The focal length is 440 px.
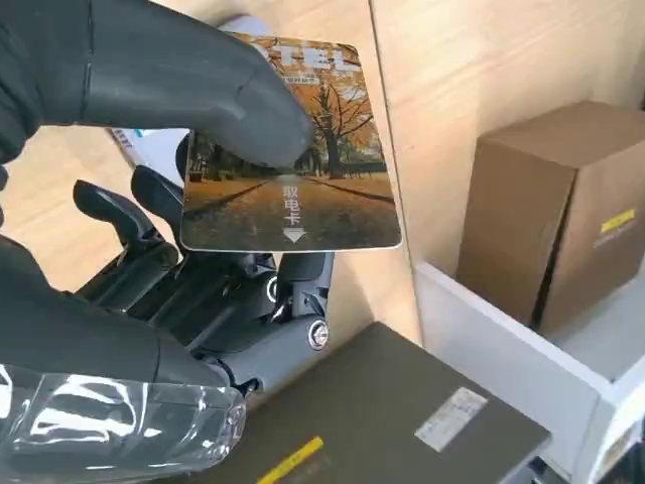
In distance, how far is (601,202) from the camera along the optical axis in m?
0.459

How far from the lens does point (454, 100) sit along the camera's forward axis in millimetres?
444

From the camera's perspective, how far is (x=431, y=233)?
0.532 metres

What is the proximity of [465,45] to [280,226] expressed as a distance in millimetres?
384

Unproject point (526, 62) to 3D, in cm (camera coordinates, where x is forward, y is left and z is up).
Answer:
(48.0, -21.9, 19.4)

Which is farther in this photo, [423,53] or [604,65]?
[604,65]

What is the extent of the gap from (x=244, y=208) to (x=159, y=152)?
0.210 meters

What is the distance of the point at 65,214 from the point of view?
285 mm

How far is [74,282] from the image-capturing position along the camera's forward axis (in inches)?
12.25

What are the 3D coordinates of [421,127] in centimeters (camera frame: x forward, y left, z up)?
(43.7, -9.7, 11.3)

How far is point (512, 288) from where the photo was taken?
52.4 centimetres

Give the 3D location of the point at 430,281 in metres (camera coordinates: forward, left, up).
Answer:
(0.527, -0.128, -0.048)

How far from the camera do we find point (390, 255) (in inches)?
19.92

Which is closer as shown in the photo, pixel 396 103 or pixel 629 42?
pixel 396 103

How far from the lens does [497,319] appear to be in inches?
18.11

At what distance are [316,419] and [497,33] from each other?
1.391 ft

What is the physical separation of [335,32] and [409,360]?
1.046 feet

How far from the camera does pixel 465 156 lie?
1.637 ft

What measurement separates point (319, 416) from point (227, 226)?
0.385 metres

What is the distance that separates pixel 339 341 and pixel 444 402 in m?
0.165
